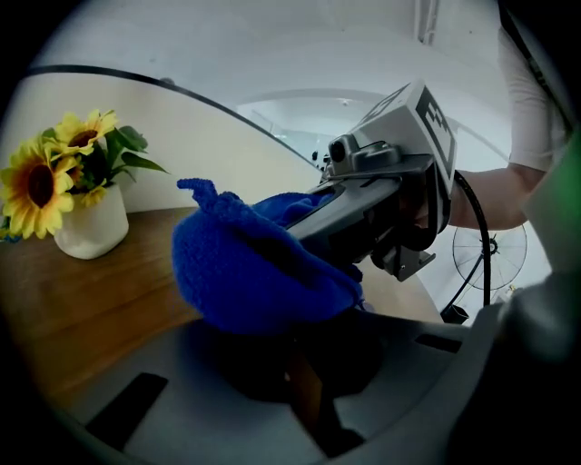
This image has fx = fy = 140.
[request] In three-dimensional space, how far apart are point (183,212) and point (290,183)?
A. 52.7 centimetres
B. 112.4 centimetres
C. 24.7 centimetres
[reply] A
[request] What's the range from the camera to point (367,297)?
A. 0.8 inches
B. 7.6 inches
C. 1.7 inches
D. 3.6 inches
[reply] B
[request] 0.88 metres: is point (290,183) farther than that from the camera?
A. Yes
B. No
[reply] B
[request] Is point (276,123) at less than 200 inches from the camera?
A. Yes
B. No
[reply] A
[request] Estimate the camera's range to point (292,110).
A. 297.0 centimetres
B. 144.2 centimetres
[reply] A
